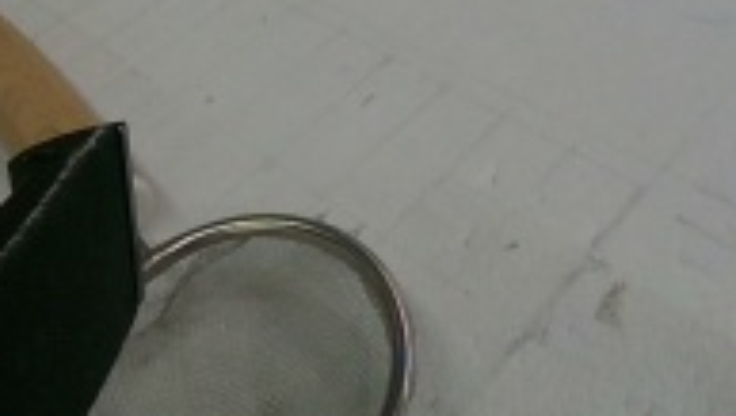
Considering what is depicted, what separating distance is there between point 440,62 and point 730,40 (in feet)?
0.255

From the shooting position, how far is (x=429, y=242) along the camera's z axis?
0.189 m

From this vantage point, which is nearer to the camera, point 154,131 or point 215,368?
point 215,368

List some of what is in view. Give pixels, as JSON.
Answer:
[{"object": "mesh bowl", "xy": [261, 383]}]

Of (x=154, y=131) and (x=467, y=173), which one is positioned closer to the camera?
(x=467, y=173)

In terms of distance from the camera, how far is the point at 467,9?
0.239 m

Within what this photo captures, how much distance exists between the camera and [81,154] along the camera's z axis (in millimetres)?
87

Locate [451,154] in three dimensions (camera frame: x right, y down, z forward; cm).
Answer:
(2.1, -1.3, 20.5)

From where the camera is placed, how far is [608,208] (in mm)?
190

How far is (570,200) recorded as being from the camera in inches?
7.55

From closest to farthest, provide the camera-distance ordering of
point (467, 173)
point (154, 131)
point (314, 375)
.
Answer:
point (314, 375), point (467, 173), point (154, 131)

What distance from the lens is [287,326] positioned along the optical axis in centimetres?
17.9

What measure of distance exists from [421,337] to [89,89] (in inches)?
4.93

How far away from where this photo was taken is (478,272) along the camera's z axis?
0.600 feet

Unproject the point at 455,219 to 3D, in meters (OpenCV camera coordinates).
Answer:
(0.020, 0.002, 0.192)

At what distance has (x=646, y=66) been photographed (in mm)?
216

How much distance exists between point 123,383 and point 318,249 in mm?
50

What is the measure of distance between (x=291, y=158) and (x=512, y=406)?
0.274ft
